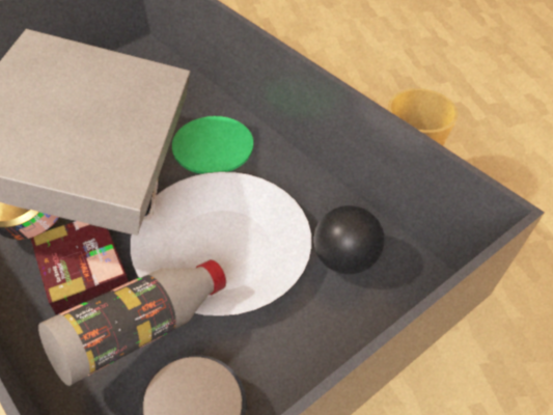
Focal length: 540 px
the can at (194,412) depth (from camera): 407 mm
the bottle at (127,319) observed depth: 406 mm
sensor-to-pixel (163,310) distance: 426 mm
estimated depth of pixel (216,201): 586 mm
